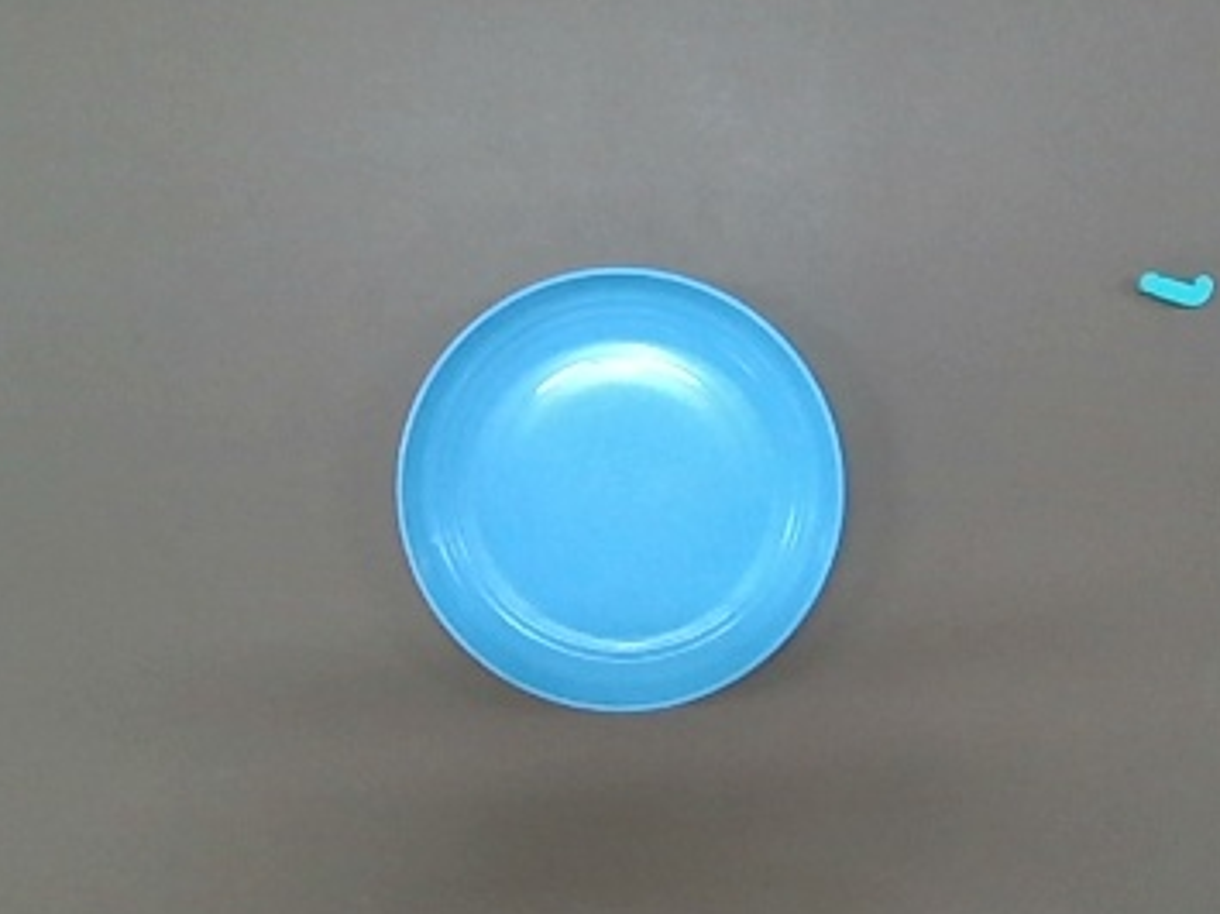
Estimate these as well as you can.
More than 6 in wide: is that true of the blue plate at (623, 486)? True or false?
true
